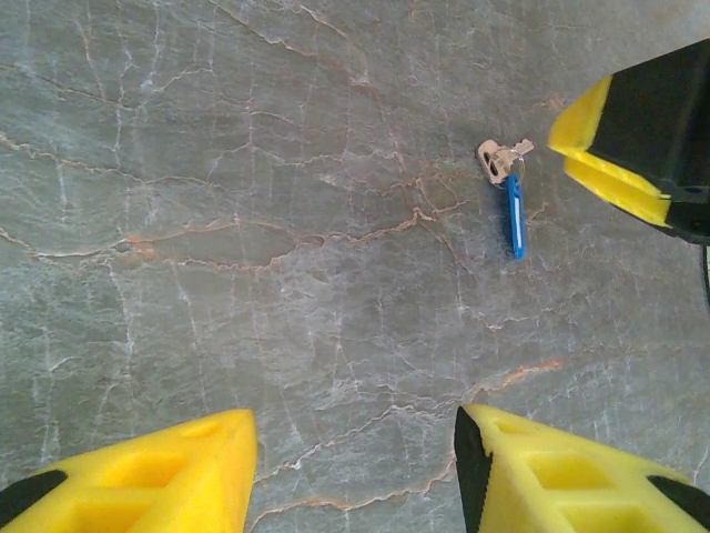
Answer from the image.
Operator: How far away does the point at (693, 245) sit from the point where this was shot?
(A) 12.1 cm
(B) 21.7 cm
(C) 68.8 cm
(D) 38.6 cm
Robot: D
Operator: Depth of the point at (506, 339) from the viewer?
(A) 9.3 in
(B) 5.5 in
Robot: A
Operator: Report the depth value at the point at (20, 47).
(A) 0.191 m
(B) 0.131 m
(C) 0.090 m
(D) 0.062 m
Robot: B
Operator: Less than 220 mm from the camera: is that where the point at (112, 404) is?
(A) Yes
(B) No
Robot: A
